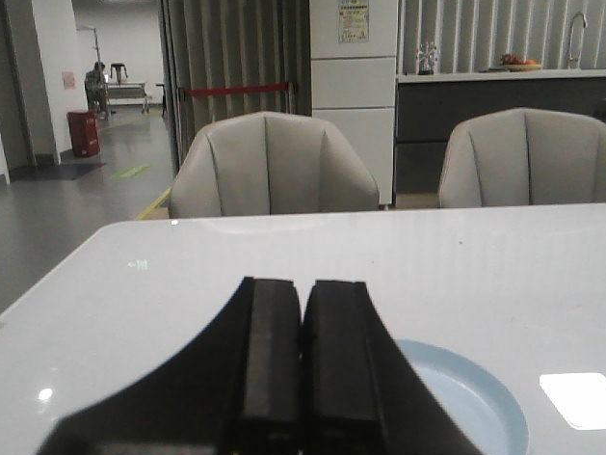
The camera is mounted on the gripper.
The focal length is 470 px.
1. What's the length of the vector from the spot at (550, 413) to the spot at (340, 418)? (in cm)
Looks like 39.2 cm.
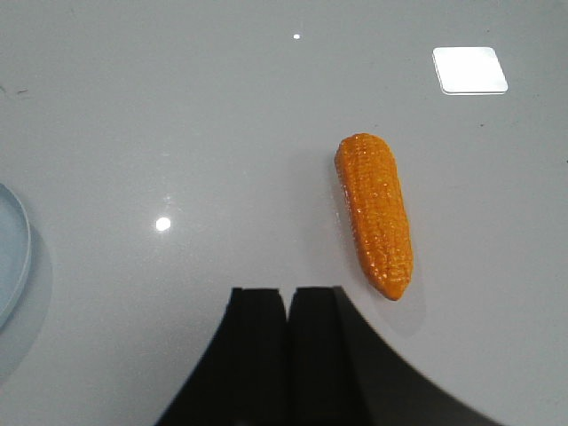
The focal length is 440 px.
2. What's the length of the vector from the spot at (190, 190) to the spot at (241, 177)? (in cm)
Looks like 4.6 cm.
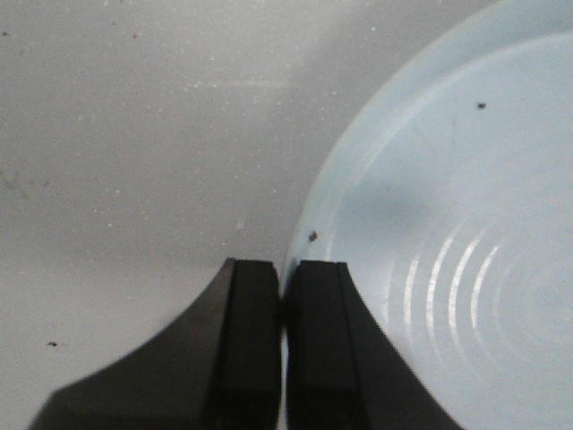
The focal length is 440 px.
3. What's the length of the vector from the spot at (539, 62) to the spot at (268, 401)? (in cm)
Looks like 11.3 cm.
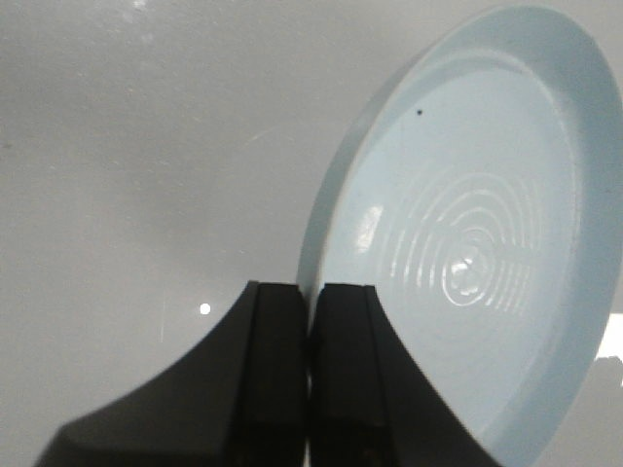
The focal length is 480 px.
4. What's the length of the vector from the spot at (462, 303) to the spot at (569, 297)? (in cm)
Looks like 7.2 cm.
